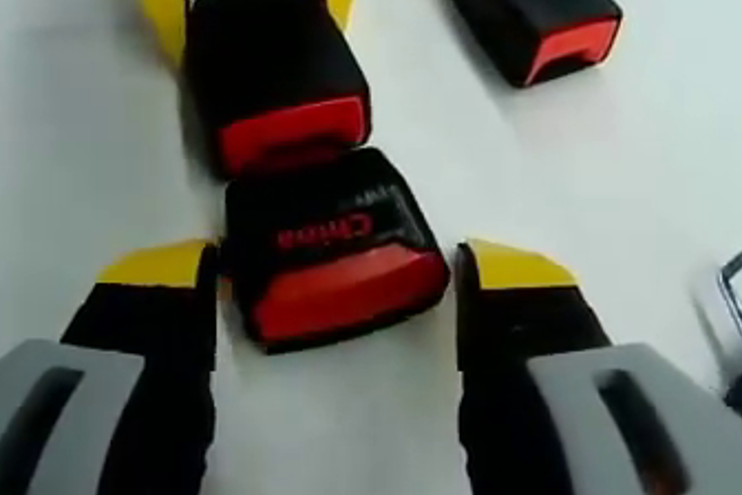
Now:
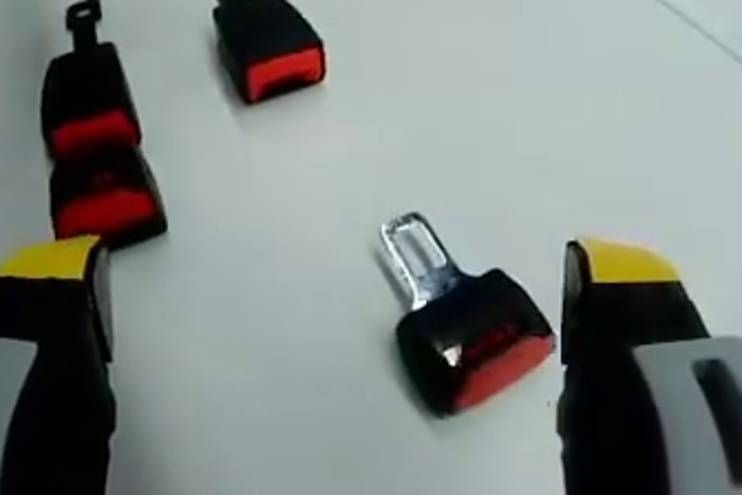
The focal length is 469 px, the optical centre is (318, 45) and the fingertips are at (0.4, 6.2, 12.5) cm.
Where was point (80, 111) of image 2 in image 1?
[279, 91]
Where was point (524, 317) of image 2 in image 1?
out of view
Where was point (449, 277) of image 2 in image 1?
out of view
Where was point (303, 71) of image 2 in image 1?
[587, 49]
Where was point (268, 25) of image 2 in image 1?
out of view
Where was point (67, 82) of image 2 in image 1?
[233, 38]
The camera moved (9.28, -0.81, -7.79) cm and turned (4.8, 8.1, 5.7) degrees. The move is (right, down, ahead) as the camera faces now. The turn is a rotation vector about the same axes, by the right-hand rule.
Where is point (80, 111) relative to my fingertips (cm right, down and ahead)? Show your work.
Match in image 1: (279, 91)
Lens distortion: too large to triangulate
Depth ≈ 21.0 cm
Right of the camera ≈ -11.8 cm
Down from the camera ≈ 3.3 cm
From the fingertips = (right, down, depth) - fingertips = (-11.8, 3.3, 21.0) - (0.4, 6.2, 12.5) = (-12.2, -2.9, 8.5) cm
If I closed now, would that point be between the fingertips? no
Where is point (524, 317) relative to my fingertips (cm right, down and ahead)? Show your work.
Match in image 1: out of view, so can't triangulate
Depth ≈ 13.3 cm
Right of the camera ≈ 7.2 cm
Down from the camera ≈ 9.6 cm
From the fingertips = (right, down, depth) - fingertips = (7.2, 9.6, 13.3) - (0.4, 6.2, 12.5) = (6.8, 3.4, 0.8) cm
If I closed now, would that point be between the fingertips? no
